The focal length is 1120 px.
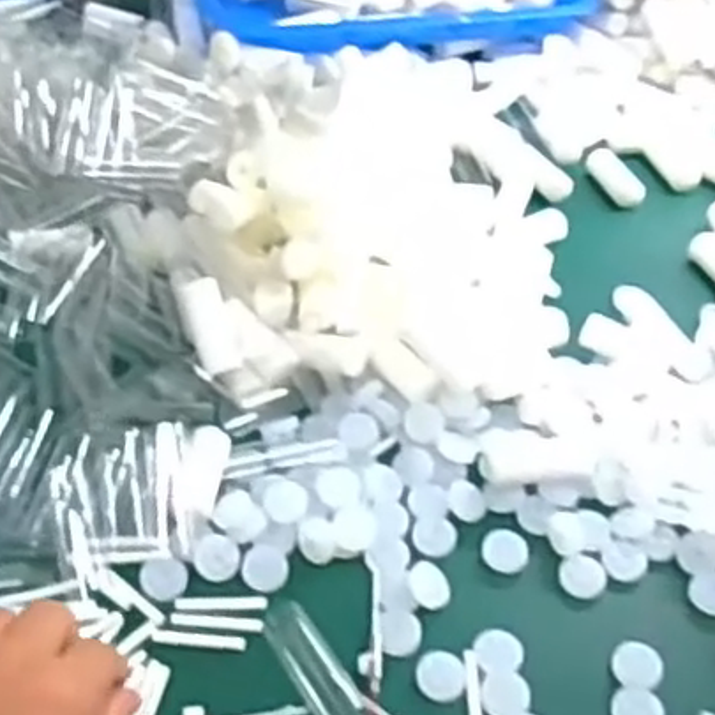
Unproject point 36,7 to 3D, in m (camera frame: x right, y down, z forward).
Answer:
(-0.260, -0.283, 0.886)

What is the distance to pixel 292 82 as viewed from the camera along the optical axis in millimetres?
770

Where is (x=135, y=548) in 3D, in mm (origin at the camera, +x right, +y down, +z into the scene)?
(-102, 88, 512)

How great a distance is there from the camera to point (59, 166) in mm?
671

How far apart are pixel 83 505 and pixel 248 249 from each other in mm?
184

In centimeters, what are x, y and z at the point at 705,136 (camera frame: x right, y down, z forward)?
(26.6, -16.9, 86.5)

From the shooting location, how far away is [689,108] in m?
0.880

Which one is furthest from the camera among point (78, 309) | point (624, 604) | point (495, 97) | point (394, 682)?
point (495, 97)

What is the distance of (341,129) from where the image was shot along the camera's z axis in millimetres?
722

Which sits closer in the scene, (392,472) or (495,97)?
(392,472)

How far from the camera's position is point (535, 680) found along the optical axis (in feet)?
1.617

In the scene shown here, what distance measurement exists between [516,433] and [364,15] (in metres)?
0.434

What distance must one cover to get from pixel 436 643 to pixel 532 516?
93 millimetres

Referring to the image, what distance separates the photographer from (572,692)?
1.606ft

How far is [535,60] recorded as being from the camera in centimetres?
89.7

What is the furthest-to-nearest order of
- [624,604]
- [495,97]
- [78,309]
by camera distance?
[495,97] → [78,309] → [624,604]

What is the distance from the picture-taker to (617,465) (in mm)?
583

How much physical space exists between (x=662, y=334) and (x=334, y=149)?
22.9 cm

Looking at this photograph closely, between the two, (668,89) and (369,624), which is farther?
(668,89)

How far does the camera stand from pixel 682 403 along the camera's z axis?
2.035 ft

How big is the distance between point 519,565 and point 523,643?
43mm

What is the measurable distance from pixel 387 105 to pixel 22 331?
32.1 cm
